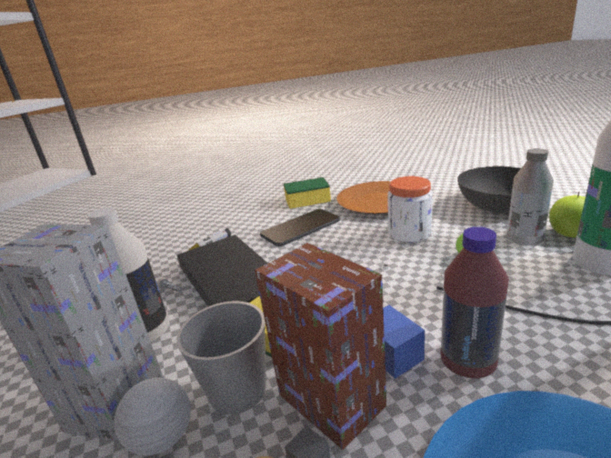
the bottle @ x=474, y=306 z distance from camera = 377 mm.
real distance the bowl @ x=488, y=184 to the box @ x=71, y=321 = 783 mm.
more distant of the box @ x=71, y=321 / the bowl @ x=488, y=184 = The bowl.
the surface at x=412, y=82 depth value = 2592 mm.
